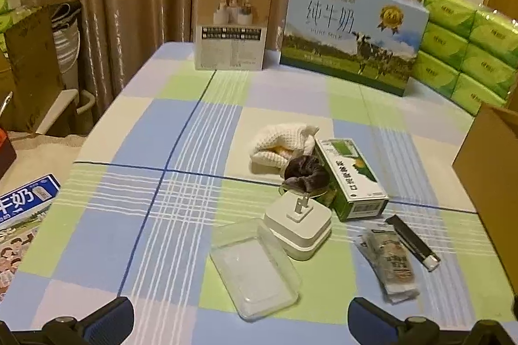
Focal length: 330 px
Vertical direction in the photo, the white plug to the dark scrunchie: up.
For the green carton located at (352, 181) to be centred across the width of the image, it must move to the left.
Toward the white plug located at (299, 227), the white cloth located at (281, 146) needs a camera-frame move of 0.8 cm to the right, 9.4 cm down and 6.9 cm back.
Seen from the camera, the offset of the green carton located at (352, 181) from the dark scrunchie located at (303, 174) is 5.6 cm to the right, 0.6 cm down and 0.2 cm back.
